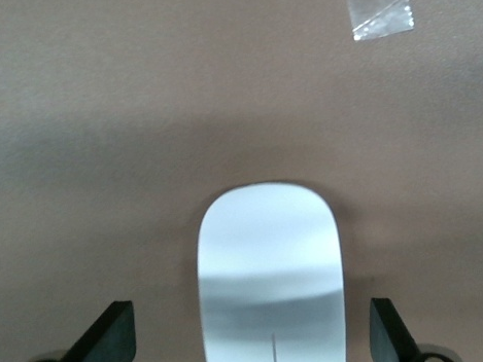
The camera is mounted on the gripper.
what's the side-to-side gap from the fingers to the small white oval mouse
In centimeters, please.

0.7 centimeters to the right

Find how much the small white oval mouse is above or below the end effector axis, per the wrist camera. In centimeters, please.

2.0 centimeters up

